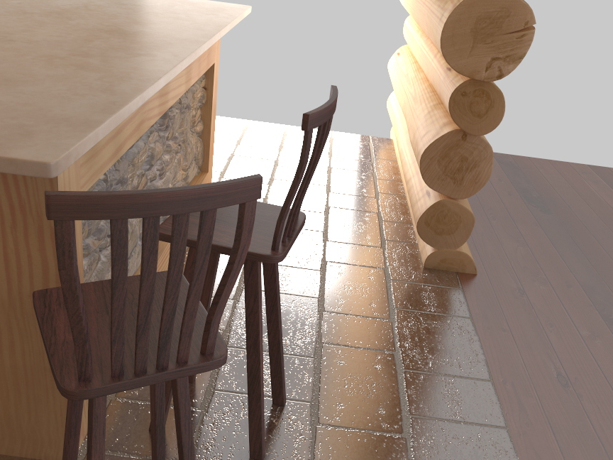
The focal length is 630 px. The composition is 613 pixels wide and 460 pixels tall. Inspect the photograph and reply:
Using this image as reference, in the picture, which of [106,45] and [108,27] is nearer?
[106,45]

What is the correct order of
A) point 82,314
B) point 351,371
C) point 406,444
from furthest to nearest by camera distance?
point 351,371
point 406,444
point 82,314

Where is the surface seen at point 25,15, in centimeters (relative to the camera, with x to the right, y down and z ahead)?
(-131, -100, 291)

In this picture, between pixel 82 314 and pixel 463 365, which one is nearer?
pixel 82 314

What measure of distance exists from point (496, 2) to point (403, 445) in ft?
6.95

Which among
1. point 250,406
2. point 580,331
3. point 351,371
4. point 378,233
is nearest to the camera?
point 250,406

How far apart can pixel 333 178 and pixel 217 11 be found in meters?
1.70

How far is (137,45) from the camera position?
2602 mm

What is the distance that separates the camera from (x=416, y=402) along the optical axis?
8.90 feet

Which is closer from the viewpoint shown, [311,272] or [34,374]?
[34,374]

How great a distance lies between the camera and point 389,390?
277 centimetres

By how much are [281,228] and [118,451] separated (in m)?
1.06

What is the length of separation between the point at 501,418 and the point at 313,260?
1.46 metres

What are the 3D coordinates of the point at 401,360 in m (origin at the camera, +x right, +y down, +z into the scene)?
(0.44, 0.61, 2.96)

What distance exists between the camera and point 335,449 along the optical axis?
2.42m

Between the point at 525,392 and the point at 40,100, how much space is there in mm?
2333

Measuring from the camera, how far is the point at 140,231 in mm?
2936

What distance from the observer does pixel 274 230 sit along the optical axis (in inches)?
82.8

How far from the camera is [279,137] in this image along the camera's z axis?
19.0 ft

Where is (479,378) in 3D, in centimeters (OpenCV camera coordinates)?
(80, 68, 292)

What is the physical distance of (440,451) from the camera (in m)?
2.47

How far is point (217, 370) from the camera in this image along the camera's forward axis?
274cm

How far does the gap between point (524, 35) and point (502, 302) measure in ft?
4.77
